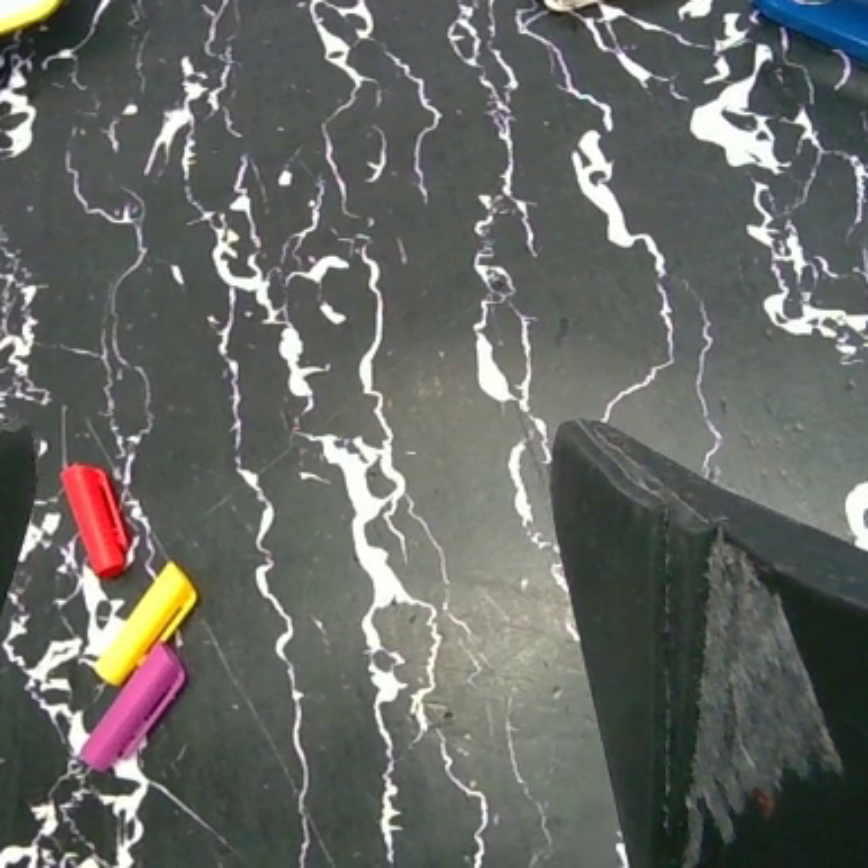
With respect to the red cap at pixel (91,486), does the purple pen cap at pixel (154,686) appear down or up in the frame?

down

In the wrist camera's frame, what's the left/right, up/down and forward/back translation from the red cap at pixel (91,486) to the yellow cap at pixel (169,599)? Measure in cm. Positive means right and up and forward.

[3.3, -3.3, -2.5]

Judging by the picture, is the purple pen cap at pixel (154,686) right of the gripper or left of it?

left

